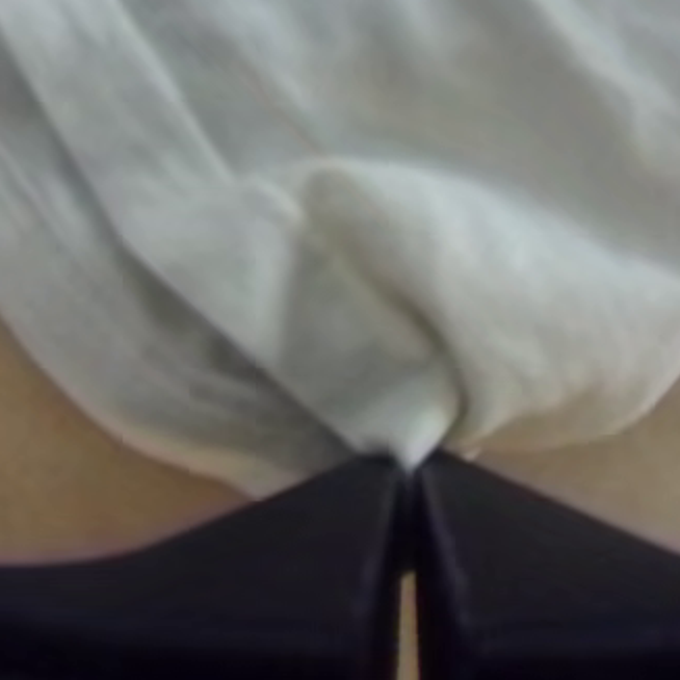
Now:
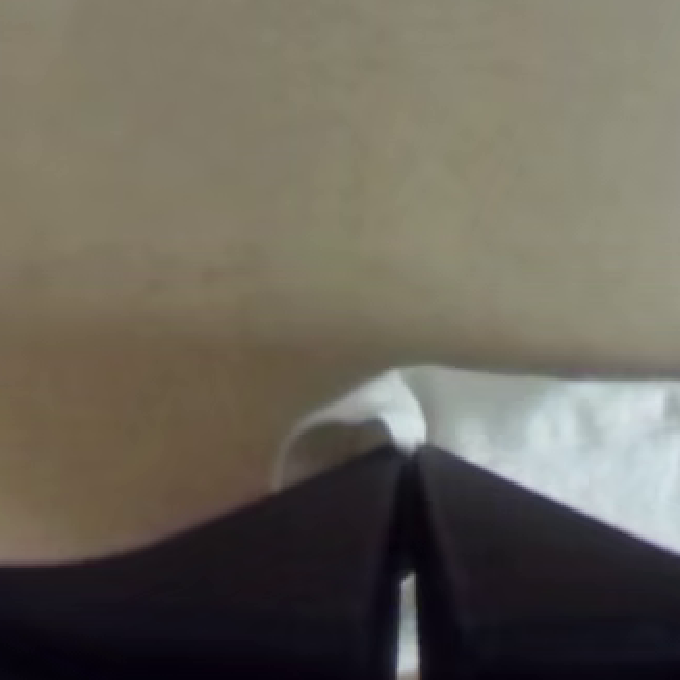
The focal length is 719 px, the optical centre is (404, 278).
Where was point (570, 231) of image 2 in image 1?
out of view
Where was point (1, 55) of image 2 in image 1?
out of view
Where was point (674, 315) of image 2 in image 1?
out of view
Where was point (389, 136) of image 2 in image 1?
out of view
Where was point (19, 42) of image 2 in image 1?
out of view
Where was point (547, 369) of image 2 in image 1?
out of view
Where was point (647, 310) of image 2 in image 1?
out of view
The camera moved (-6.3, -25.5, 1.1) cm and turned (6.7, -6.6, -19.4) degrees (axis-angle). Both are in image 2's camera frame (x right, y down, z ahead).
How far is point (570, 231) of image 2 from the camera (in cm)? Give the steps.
Match in image 1: out of view, so can't triangulate
Depth by eye ~ 14.4 cm
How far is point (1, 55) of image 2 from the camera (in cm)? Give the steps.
Match in image 1: out of view, so can't triangulate
Depth by eye ~ 14.9 cm
